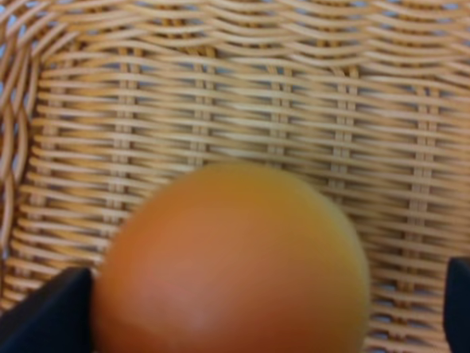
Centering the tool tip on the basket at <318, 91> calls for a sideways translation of 0.7 in right.
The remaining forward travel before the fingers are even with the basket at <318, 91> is 2.8 in.
